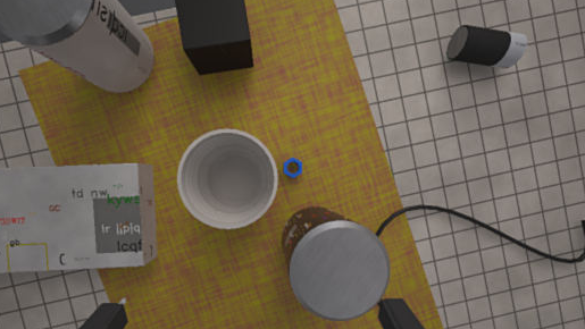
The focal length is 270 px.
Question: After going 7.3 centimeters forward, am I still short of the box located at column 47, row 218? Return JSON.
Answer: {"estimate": true}

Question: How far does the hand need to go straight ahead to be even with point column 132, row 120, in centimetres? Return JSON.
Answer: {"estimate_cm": 21.3}

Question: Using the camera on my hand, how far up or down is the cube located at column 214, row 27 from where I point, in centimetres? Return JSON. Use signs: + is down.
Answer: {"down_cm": -13.2}

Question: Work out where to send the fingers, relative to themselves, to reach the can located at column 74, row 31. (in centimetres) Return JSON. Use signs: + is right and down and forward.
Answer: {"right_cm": -12.5, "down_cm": -12.0, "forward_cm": 12.5}

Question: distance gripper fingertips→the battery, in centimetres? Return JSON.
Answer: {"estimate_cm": 33.3}

